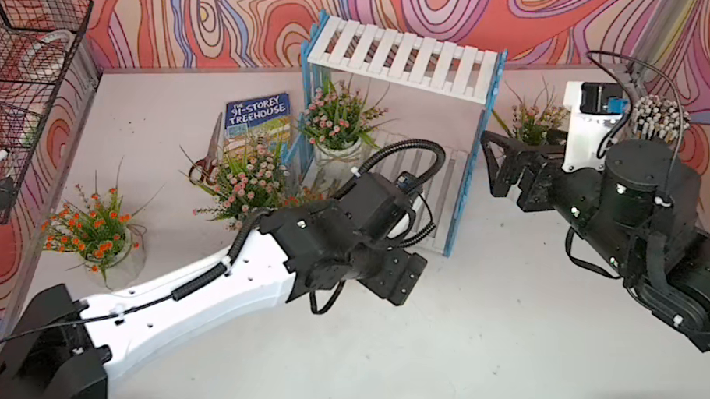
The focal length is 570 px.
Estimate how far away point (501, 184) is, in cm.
58.8
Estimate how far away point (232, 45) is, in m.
1.216
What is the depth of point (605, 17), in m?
1.185
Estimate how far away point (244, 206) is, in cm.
84.7
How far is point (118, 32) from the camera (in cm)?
118.5
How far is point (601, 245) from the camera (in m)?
0.522
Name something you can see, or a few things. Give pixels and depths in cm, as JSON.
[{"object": "blue treehouse book", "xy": [249, 124], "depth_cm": 111.0}]
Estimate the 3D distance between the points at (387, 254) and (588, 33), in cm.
78.6
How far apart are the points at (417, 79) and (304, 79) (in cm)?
18.5
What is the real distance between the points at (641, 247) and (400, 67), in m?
0.441
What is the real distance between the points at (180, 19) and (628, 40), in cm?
95.1
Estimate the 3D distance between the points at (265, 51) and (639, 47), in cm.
80.6
